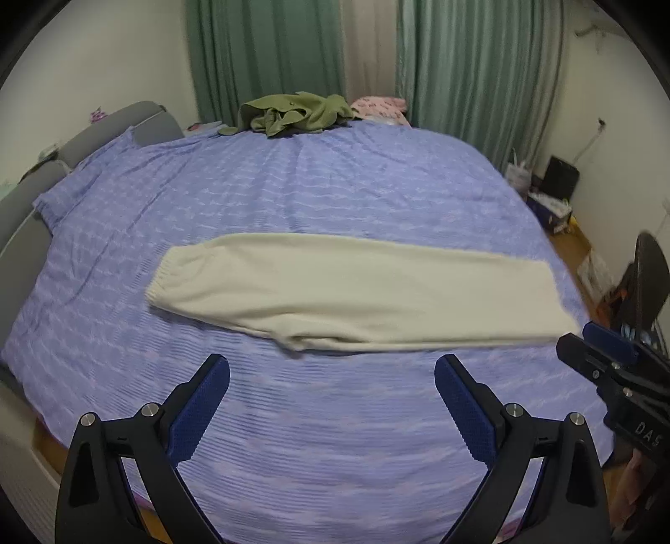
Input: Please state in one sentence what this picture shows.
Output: The picture shows a folded cream garment lying across a bed with a blue-purple patterned cover, viewed from above a pair of dark gripper jaws.
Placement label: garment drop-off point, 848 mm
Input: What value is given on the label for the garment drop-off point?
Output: 848 mm
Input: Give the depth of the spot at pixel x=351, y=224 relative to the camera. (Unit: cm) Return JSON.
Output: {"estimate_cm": 60.7}
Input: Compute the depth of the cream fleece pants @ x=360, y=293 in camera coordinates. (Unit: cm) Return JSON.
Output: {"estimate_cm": 47.5}
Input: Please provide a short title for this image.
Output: Cream garment laid on a bed
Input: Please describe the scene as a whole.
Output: A bed with a rumpled blue-purple cover fills most of the view, with a long cream garment laid across its middle and a green cloth heaped near the far edge. Green curtains hang behind the bed, and a grey padded headboard stands at the left. Dark gripper jaws with blue pads extend into the foreground, and assorted items stand along the wall at the right.
